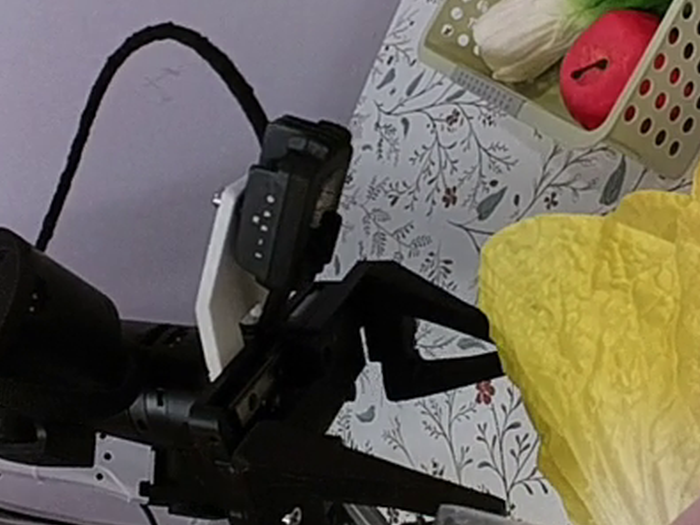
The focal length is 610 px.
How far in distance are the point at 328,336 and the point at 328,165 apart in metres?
0.07

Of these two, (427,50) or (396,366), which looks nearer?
(396,366)

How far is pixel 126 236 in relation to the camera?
2.147ft

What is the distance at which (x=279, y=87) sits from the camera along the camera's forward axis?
68.5 centimetres

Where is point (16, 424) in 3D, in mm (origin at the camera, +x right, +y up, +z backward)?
(-160, -77, -253)

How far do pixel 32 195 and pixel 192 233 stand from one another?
19.0cm

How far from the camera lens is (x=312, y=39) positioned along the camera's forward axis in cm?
68.5

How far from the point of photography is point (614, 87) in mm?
272

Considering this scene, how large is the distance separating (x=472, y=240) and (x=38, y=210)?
0.46 m

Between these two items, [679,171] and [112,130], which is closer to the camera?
[679,171]

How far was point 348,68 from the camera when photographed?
2.340ft

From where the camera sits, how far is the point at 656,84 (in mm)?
251

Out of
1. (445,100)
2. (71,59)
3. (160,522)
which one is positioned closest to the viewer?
(445,100)

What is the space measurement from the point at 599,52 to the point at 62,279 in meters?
0.28

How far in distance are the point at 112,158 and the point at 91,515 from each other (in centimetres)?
45.9

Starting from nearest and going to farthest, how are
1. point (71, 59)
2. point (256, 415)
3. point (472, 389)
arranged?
point (256, 415) < point (472, 389) < point (71, 59)

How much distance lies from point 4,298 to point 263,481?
10.8 cm

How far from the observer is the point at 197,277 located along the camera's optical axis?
0.70 metres

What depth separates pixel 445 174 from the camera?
0.49 metres

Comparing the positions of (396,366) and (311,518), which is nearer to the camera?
(311,518)

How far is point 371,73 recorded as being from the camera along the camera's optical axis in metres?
0.67

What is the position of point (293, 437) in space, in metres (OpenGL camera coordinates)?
(-0.017, -0.051, -0.174)

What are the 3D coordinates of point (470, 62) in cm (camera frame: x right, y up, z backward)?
(8.8, 14.8, -42.6)
